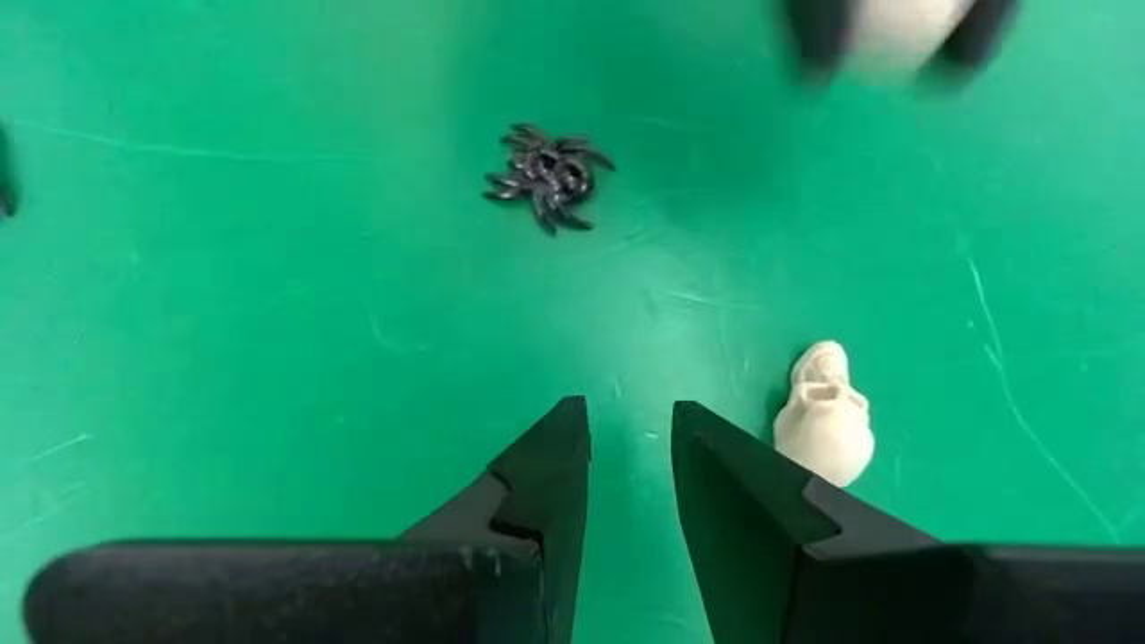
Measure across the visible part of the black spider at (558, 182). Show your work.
Real span ≈ 2.4 cm
Endpoints: (506, 162), (593, 196)
Span in pixels = √((593 − 506)² + (196 − 162)²) = 93 px
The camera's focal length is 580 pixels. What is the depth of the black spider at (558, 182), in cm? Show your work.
Depth = focal length × real span ÷ span in pixels = 580 × 2.4 ÷ 93 = 15.0 cm
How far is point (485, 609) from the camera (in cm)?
4.0
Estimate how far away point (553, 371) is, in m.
0.14
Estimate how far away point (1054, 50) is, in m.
0.17
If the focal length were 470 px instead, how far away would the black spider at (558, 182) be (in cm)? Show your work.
Depth = focal length × real span ÷ span in pixels = 470 × 2.4 ÷ 93 = 12.1 cm
